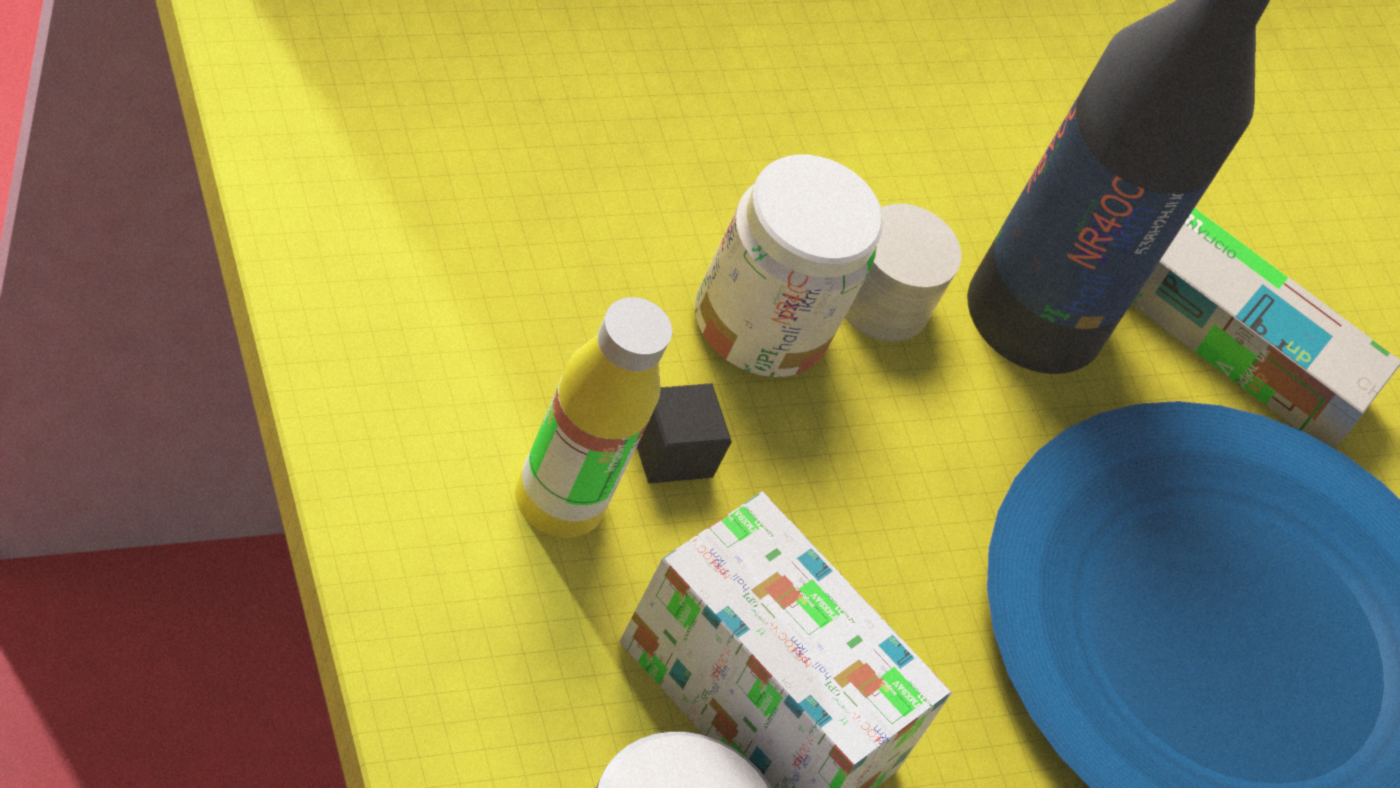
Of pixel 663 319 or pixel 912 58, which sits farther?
pixel 912 58

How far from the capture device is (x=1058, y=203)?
1527 millimetres

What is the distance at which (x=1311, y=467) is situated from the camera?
1.607 meters

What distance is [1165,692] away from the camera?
1.511 metres

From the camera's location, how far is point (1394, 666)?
1558mm

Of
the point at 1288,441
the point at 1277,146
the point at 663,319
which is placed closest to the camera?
the point at 663,319

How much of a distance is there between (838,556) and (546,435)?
0.550 ft

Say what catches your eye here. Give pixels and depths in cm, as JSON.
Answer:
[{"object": "box", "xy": [1265, 331], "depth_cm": 161.6}, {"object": "bottle", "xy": [594, 421], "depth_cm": 139.6}]

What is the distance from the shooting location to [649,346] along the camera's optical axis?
4.488 ft

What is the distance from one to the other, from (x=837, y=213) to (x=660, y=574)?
21.2cm

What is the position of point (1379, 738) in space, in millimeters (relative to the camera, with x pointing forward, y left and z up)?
(1530, -328, -166)

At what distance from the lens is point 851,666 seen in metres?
1.383

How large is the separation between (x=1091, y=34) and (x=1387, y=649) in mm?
400

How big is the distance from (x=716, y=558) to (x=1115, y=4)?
53.3 cm

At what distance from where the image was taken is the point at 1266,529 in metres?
1.587

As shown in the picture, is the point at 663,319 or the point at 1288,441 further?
the point at 1288,441

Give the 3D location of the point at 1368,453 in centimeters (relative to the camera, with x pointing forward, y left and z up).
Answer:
(164.1, -34.6, -3.1)

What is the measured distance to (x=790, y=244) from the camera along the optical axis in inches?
58.29
